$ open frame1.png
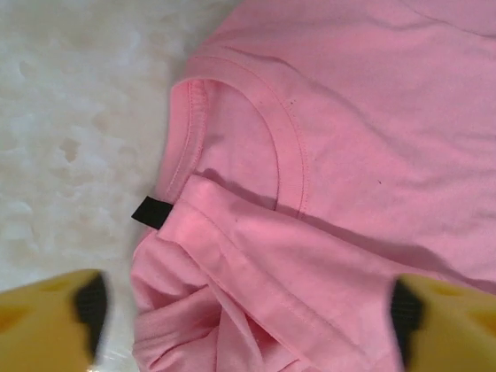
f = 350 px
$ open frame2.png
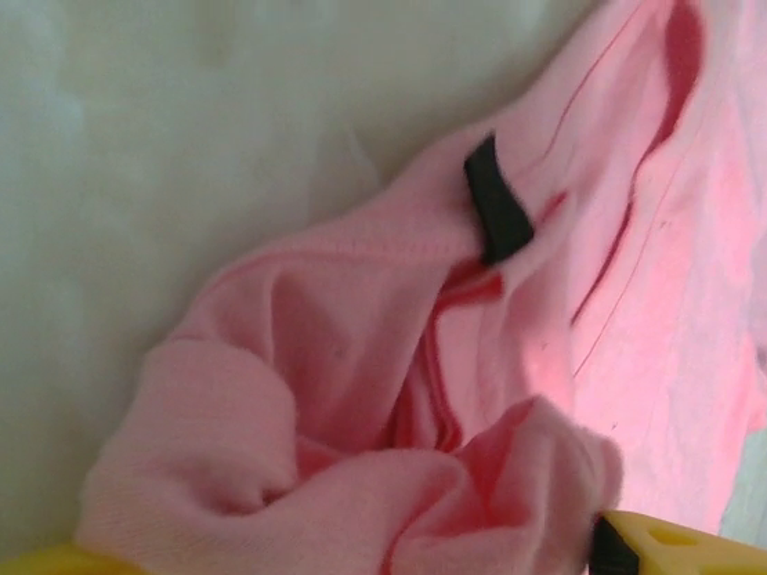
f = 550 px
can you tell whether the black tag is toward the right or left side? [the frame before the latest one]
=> left
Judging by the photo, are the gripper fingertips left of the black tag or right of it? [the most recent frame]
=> left
